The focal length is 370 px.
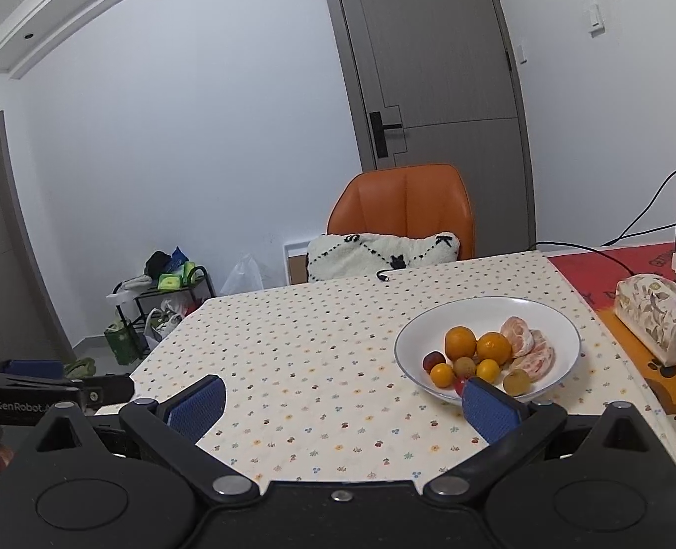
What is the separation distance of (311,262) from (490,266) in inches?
24.37

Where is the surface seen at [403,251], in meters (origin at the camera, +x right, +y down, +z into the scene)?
(0.189, -0.066, 1.059)

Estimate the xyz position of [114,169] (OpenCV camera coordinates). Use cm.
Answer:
(-141.6, -68.1, 198.7)

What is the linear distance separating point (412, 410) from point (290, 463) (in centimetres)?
13.3

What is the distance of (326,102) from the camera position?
175.5cm

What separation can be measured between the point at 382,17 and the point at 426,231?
1.252 meters

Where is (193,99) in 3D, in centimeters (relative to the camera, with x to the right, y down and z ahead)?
(-80.5, -98.9, 180.2)

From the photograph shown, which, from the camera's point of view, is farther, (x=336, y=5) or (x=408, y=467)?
(x=336, y=5)

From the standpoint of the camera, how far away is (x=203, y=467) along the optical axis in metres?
0.059

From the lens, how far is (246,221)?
6.627 ft

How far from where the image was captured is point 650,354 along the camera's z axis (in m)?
0.314

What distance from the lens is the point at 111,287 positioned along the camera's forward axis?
7.508 feet

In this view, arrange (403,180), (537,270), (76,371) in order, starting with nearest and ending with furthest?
(537,270) < (403,180) < (76,371)

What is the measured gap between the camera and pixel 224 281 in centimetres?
216.6

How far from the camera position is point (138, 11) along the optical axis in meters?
1.604

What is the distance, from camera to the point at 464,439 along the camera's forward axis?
298 millimetres

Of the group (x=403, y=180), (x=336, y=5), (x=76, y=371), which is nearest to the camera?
(x=403, y=180)

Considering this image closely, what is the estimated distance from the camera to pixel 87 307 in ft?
7.825

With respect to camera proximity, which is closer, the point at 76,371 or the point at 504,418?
the point at 504,418

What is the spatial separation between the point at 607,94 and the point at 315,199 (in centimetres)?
147.9

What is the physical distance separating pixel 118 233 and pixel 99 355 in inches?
38.36

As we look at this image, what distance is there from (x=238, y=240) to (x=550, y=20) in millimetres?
1927

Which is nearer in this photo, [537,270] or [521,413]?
[521,413]
